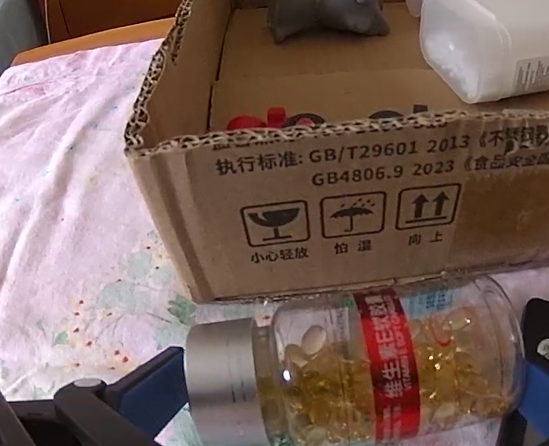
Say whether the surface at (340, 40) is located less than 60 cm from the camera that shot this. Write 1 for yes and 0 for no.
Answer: 1
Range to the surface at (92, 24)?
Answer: Roughly 97.5 cm.
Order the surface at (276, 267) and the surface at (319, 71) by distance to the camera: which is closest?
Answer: The surface at (276, 267) is closest.
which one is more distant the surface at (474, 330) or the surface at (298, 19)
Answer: The surface at (298, 19) is the more distant one.
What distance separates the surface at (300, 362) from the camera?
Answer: Estimated at 12.4 cm.
